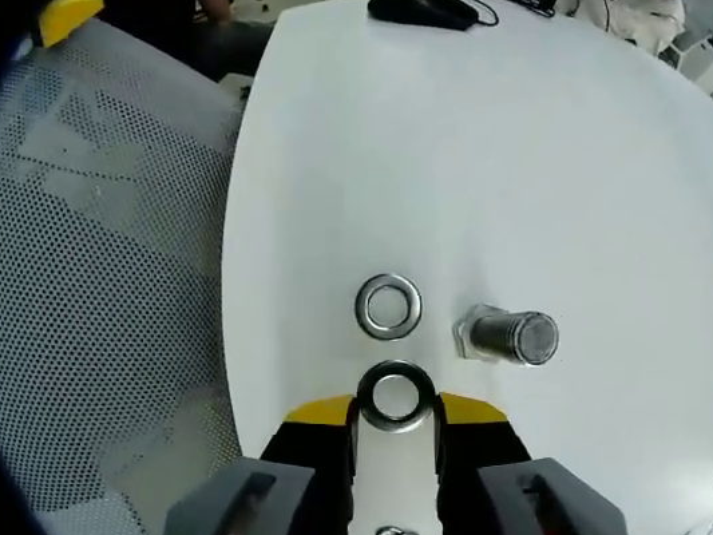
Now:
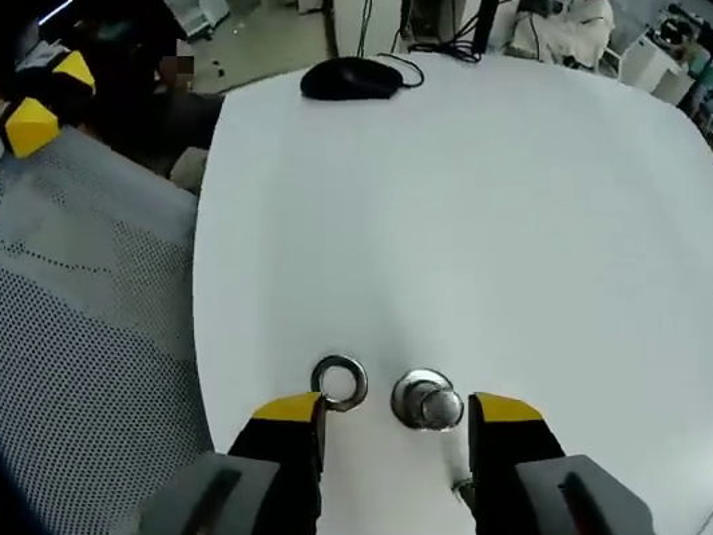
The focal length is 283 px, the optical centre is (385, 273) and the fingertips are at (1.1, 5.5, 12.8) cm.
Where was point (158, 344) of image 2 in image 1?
[178, 257]
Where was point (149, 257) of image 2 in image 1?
[179, 163]
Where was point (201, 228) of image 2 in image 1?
[245, 132]
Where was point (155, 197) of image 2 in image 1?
[197, 97]
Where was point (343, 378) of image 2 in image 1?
[393, 300]
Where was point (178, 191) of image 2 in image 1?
[223, 94]
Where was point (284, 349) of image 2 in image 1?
[325, 271]
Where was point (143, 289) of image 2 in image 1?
[170, 198]
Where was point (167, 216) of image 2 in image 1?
[208, 118]
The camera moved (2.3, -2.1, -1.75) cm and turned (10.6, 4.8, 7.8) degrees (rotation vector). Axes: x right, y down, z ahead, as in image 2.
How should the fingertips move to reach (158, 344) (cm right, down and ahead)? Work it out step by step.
Match in image 1: (178, 257)
Lens distortion: too large to triangulate
Estimated depth ≈ 16.4 cm
Right of the camera ≈ -17.9 cm
Down from the camera ≈ 5.6 cm
Offset = (right, down, depth) - fingertips = (-17.9, 5.6, 16.4) - (1.1, 5.5, 12.8) = (-19.0, 0.1, 3.6) cm
Is that point where the fingertips would close? no
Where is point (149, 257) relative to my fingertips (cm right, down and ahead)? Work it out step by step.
Match in image 1: (179, 163)
Lens distortion: too large to triangulate
Estimated depth ≈ 17.3 cm
Right of the camera ≈ -19.6 cm
Down from the camera ≈ -1.4 cm
Offset = (right, down, depth) - fingertips = (-19.6, -1.4, 17.3) - (1.1, 5.5, 12.8) = (-20.7, -6.9, 4.5) cm
Is that point where the fingertips would close? no
